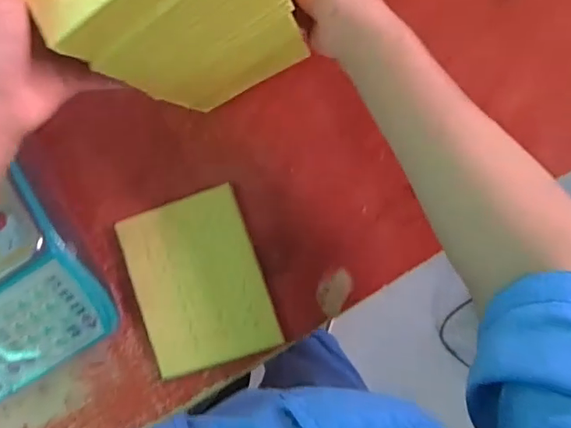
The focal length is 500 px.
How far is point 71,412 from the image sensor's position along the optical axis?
0.485 meters

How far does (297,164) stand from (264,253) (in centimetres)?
9.2

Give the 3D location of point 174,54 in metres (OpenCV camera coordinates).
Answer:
(-0.076, -0.109, 0.333)

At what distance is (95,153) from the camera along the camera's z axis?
0.483 meters

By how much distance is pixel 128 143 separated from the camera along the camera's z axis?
0.485m

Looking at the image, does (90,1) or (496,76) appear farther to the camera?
(496,76)

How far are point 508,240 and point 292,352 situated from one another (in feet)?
1.687

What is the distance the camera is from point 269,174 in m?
0.490

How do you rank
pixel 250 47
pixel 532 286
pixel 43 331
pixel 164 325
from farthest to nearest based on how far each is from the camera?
1. pixel 164 325
2. pixel 43 331
3. pixel 250 47
4. pixel 532 286

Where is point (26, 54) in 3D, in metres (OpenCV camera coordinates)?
(-0.150, -0.093, 0.271)

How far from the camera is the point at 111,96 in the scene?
0.476 m

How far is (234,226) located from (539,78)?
0.309 metres

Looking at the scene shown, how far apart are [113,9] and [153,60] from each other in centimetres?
6.2

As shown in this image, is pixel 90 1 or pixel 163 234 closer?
pixel 90 1

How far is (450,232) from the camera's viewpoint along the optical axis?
39.1 centimetres

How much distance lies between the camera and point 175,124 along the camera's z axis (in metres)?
0.487

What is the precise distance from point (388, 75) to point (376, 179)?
0.123m

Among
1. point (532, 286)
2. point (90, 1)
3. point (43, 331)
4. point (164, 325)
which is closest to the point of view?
point (90, 1)

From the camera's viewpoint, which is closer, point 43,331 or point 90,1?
point 90,1

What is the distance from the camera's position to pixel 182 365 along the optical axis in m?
0.480

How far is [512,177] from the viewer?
0.361 m

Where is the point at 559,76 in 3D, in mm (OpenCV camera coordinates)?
(242, -124, 489)

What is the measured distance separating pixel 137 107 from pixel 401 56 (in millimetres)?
253
